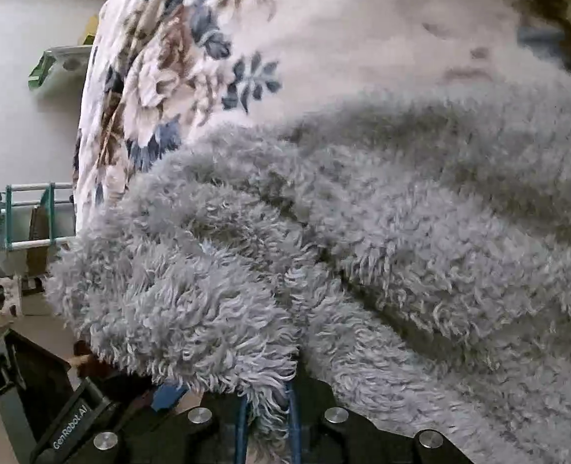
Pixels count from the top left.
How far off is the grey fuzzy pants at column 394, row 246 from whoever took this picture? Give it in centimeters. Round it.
9 cm

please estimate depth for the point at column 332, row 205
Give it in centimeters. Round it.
11 cm

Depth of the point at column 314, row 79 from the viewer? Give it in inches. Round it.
5 in

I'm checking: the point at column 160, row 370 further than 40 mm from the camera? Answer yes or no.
yes

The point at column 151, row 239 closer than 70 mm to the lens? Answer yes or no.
no

